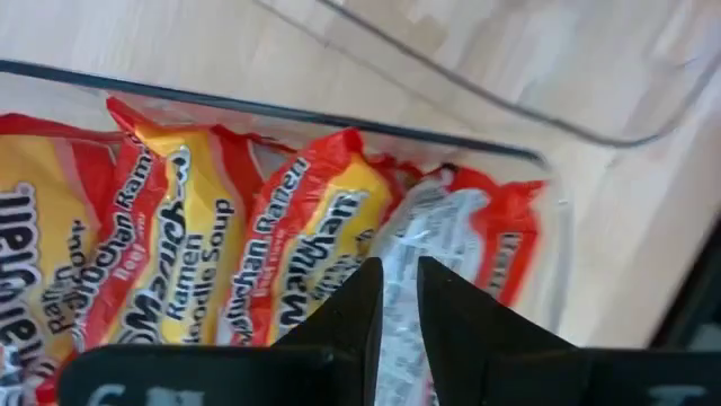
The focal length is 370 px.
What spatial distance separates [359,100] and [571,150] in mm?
143

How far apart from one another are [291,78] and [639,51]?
224 mm

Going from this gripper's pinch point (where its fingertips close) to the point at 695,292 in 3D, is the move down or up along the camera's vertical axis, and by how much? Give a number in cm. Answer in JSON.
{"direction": "down", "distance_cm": 4.3}

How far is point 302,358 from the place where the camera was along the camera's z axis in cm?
3.5

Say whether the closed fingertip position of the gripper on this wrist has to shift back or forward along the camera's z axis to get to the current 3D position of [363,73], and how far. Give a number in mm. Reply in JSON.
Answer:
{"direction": "forward", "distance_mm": 111}

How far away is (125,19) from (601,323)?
1.196 ft

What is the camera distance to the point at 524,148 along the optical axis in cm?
23.6

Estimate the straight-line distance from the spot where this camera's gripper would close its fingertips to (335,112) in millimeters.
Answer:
139

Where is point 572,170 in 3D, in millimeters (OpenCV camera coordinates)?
(139, -24, 241)

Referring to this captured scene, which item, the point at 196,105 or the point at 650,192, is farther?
the point at 650,192

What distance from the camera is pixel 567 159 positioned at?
239mm

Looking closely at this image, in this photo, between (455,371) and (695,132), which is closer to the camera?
(455,371)

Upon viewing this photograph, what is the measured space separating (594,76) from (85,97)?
0.312m

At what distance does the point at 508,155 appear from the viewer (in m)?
0.235

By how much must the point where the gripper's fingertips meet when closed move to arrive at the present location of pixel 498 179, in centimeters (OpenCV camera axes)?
(7.7, -3.6, 12.7)

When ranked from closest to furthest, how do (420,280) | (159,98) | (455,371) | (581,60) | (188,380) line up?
1. (188,380)
2. (455,371)
3. (420,280)
4. (159,98)
5. (581,60)

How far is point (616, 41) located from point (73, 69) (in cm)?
33.0

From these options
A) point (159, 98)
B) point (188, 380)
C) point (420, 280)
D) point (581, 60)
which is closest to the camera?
point (188, 380)

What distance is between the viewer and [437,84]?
8.85 inches

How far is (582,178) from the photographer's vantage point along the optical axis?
242 millimetres

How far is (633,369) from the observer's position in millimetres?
35

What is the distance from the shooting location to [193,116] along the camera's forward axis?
0.212m

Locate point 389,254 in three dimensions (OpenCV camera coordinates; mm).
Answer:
(10, 19, 143)

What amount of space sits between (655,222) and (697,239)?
3.8cm

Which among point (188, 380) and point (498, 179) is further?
point (498, 179)

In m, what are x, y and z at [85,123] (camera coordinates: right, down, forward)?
(-0.163, -0.049, 0.211)

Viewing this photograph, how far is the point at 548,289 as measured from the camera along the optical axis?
25.2 centimetres
